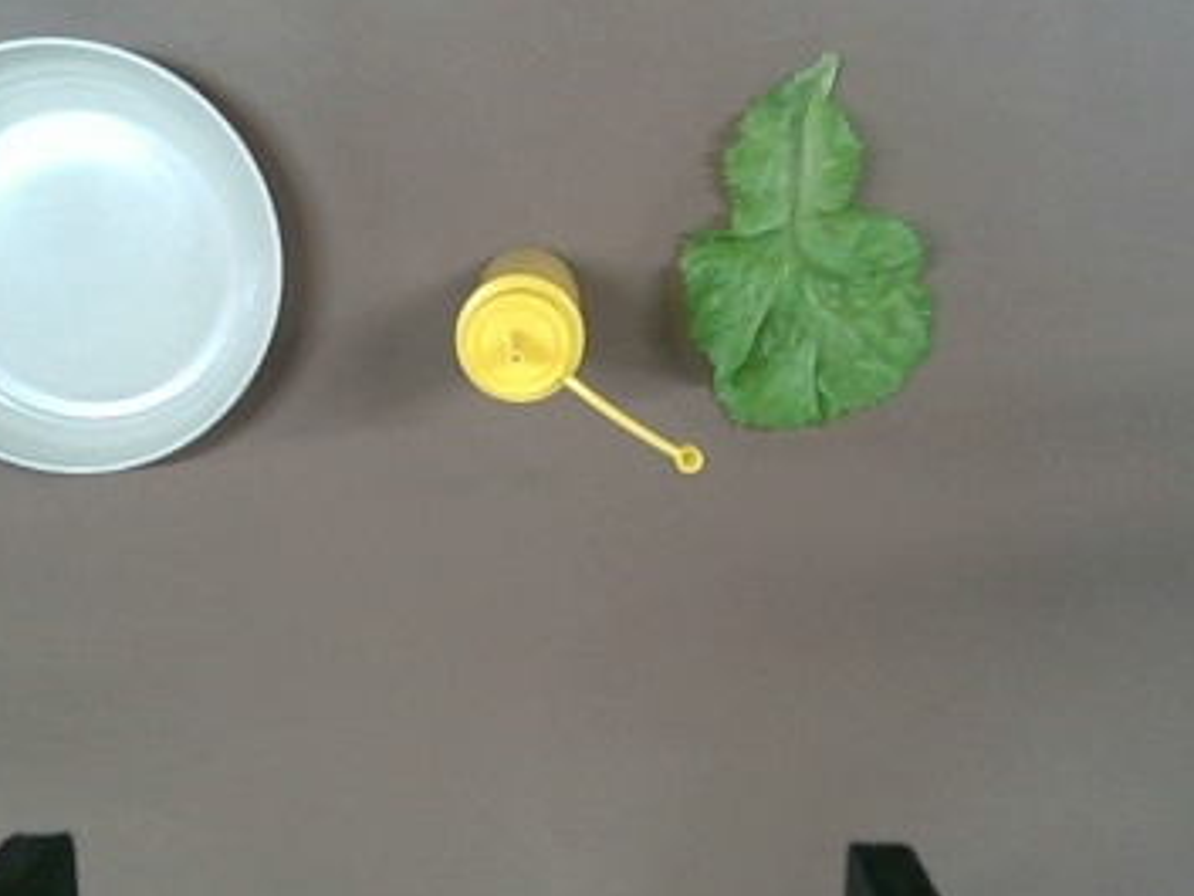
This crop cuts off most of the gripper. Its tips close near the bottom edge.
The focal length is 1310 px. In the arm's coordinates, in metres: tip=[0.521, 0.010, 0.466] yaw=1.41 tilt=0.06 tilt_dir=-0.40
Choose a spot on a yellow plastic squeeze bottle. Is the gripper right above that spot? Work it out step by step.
Yellow plastic squeeze bottle: at (519, 333)
Going straight down, the gripper lands at: (541, 349)
Gap right in the image ≈ -0.004 m
Gap up in the image ≈ 0.028 m
Image right, in the arm's axes = (cos(yaw), sin(yaw)) = (cos(1.41), sin(1.41)) = (0.160, 0.987)
Image up, in the arm's axes = (-sin(yaw), cos(yaw)) = (-0.987, 0.160)
Move = gap right × image right + gap up × image up = -0.004 × (0.160, 0.987) + 0.028 × (-0.987, 0.160) = (-0.028, 0.001) m
New position = tip + move = (0.521, 0.010) + (-0.028, 0.001) = (0.493, 0.011) m
Distance to move = √((-0.028)² + 0.001²) = 0.028 m
Lined up (within 0.02 m)? 0.028 ≥ 0.02, so no
